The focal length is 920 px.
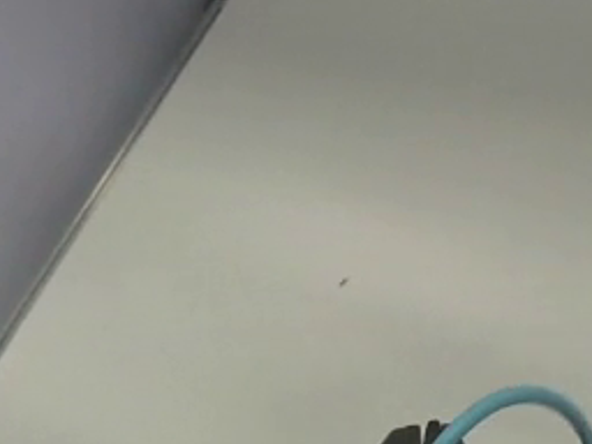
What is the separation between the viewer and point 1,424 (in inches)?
28.08

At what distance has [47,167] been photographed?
2.750 feet

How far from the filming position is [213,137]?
2.473ft

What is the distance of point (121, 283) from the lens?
0.72m

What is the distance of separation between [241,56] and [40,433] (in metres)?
0.34

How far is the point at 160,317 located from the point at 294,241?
0.12 meters

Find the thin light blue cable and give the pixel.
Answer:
[523,396]

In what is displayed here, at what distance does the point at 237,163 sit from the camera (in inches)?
28.46

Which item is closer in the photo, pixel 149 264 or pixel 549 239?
pixel 549 239

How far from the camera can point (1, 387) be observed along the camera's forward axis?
734 millimetres

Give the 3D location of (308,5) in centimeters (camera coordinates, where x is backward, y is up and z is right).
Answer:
(-77.7, 17.5, 1.3)

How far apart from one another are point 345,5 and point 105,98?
240 millimetres

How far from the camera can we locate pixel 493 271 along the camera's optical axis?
54.2 cm

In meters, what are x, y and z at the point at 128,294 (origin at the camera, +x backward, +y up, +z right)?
(-0.711, -0.056, -0.123)

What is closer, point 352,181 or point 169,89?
point 352,181

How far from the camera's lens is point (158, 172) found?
76.9 cm

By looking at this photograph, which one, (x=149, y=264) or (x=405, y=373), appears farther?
(x=149, y=264)

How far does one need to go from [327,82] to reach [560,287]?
0.28 meters
